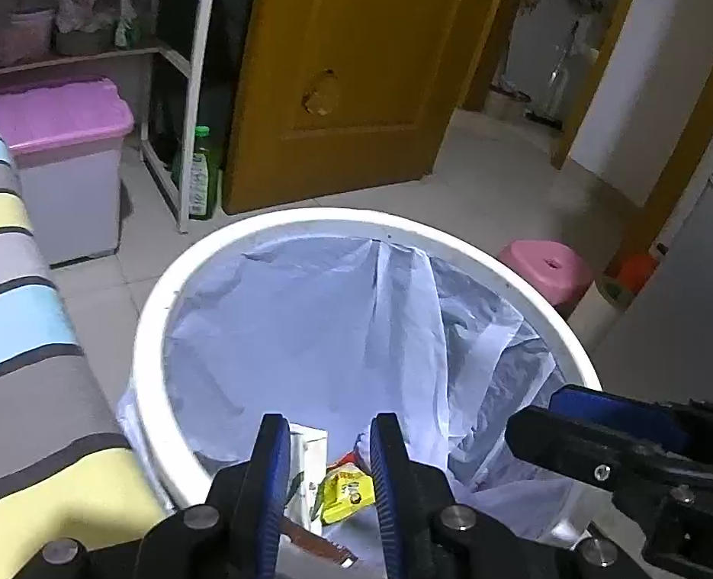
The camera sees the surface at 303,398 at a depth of 329 millimetres.
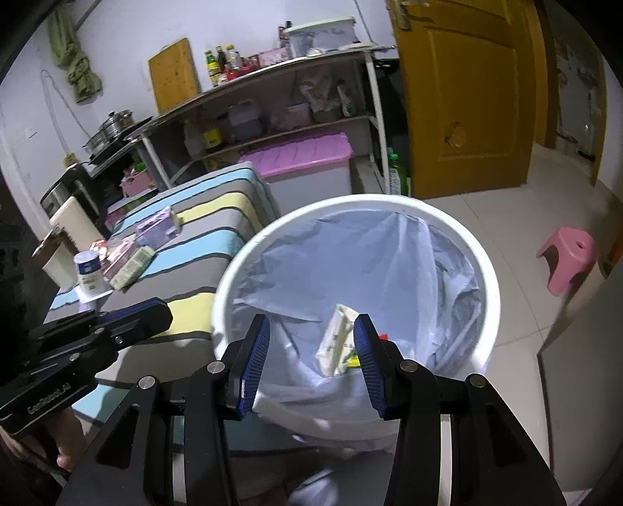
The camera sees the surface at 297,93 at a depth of 1050 millimetres.
